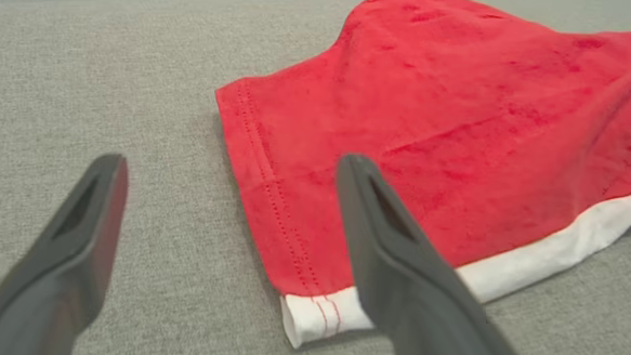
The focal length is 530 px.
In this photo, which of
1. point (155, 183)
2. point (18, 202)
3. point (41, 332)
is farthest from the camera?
point (155, 183)

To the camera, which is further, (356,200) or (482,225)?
(482,225)

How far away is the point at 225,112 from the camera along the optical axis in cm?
26.4

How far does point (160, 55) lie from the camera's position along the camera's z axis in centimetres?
32.8

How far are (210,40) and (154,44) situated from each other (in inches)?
1.56

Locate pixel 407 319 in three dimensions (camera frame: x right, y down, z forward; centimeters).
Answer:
(1.3, 2.1, 8.2)

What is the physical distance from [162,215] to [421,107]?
0.436 feet

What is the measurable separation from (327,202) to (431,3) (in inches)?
6.12

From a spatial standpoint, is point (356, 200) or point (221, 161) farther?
point (221, 161)

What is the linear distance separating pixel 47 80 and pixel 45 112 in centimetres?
3.4

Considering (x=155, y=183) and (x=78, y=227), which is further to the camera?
(x=155, y=183)

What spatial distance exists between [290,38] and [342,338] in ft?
0.775

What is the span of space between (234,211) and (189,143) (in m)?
0.052

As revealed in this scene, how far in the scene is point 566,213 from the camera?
248 mm

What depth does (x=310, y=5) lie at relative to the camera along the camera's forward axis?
449 millimetres

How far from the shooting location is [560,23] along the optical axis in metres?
0.499

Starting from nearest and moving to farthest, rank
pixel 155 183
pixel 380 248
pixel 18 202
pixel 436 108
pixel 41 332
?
pixel 41 332
pixel 380 248
pixel 18 202
pixel 155 183
pixel 436 108

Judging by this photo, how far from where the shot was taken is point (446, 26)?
0.306 meters

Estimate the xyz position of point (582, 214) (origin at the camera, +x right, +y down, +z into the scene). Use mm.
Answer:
(116, 16, 259)

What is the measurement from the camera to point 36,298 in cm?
6.6

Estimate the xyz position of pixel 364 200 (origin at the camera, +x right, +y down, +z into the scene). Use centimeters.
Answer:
(0.8, 0.4, 9.6)

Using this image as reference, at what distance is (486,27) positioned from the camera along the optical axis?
0.303 m

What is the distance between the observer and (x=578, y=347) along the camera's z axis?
0.229 metres
